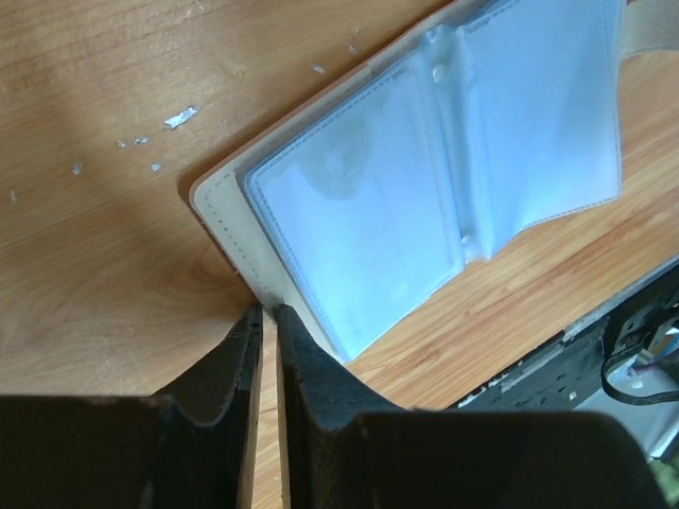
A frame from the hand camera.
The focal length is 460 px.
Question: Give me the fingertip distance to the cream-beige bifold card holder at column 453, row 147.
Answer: 8.0 cm

